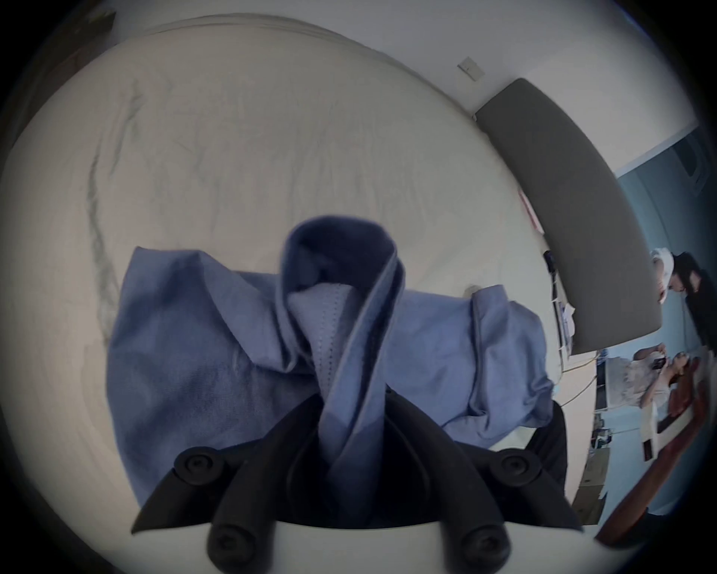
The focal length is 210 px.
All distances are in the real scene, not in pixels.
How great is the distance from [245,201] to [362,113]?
0.781ft

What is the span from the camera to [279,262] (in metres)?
0.126

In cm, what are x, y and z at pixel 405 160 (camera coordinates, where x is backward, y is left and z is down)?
(-24.3, -6.2, -16.7)

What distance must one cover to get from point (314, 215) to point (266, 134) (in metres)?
0.101

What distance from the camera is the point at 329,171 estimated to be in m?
0.170

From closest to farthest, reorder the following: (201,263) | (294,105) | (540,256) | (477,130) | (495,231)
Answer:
(201,263)
(294,105)
(495,231)
(540,256)
(477,130)

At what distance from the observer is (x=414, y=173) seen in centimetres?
24.2

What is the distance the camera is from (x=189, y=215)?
0.337 feet

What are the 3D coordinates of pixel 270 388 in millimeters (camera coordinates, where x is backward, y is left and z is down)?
(-101, 48, 55)

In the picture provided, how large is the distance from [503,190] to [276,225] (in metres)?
0.666

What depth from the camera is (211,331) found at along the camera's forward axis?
9.5 centimetres

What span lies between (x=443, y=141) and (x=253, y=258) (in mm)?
454

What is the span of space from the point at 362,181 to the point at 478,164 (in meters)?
0.469

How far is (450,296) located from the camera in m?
0.188

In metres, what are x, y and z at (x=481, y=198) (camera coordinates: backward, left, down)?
(-0.348, -0.241, -0.176)

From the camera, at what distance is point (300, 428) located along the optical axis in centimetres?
6.4

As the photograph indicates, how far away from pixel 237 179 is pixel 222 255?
6.2cm

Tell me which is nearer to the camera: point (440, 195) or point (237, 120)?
point (237, 120)

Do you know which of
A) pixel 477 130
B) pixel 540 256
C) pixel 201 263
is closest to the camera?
pixel 201 263

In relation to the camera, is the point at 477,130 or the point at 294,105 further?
the point at 477,130

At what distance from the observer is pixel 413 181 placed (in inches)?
9.17

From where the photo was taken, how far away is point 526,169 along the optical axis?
740 mm

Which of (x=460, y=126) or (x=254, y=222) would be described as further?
(x=460, y=126)
